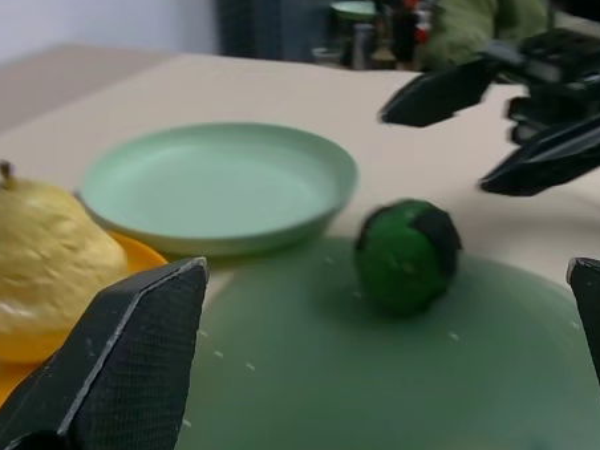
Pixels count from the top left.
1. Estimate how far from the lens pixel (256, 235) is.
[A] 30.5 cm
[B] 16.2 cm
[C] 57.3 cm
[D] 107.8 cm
A
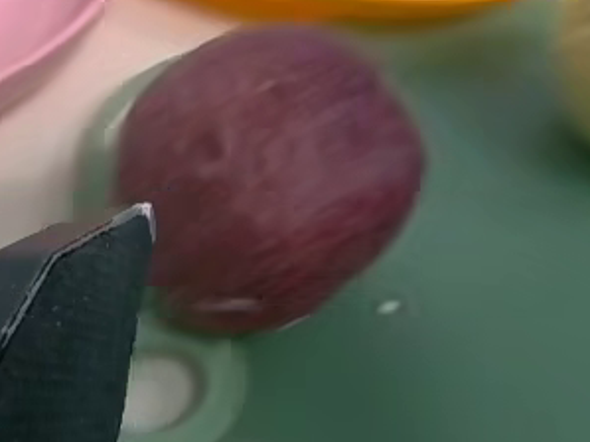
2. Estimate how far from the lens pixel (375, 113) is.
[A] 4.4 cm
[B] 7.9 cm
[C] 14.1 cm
C
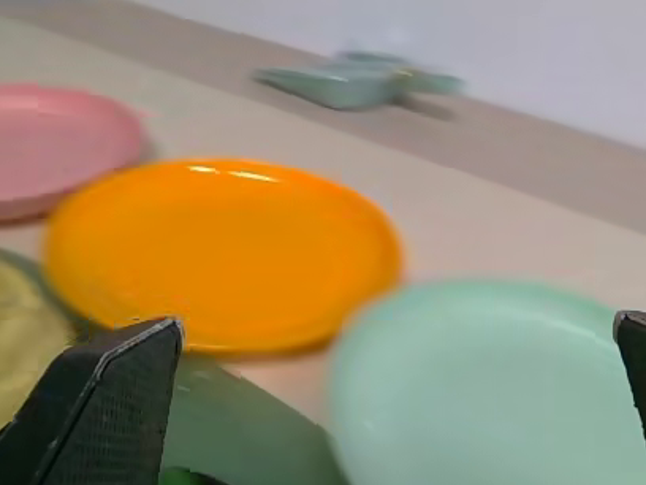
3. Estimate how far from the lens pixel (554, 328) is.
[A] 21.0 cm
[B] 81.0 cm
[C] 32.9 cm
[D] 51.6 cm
C
